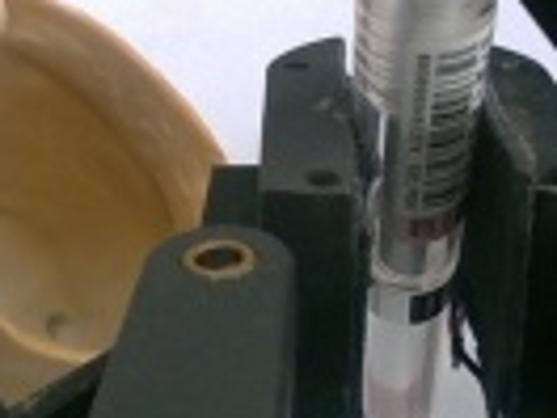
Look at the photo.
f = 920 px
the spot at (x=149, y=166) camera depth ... 18.6 cm
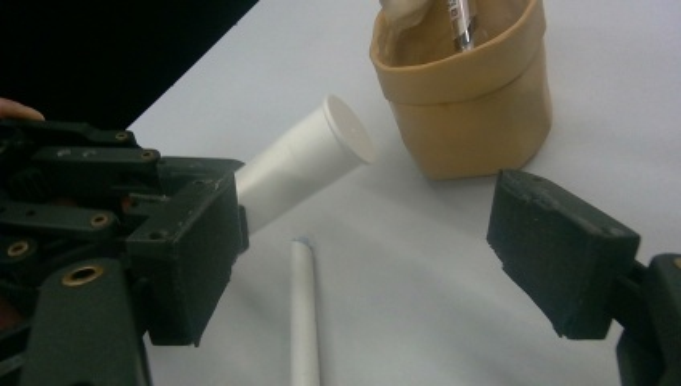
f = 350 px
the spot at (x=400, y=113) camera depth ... 15.3 cm
